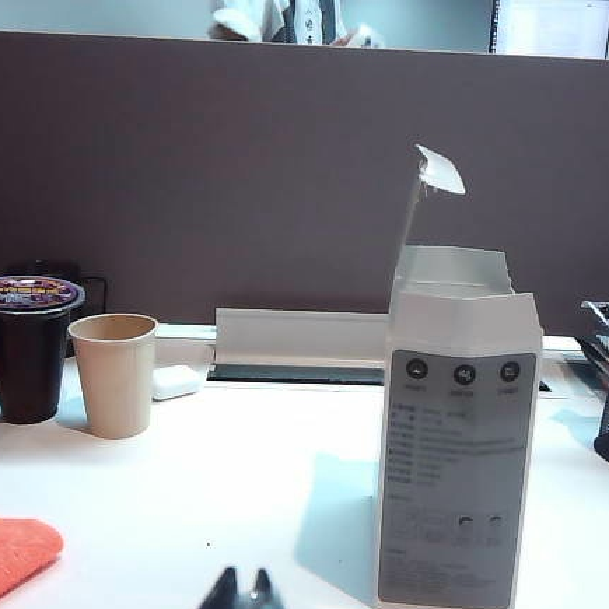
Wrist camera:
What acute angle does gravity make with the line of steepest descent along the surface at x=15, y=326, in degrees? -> 19 degrees
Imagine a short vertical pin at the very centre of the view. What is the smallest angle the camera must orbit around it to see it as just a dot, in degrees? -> 74 degrees
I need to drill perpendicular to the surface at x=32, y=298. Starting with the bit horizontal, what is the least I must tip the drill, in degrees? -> 81 degrees
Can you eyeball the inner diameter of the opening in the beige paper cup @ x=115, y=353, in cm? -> 6.5 centimetres
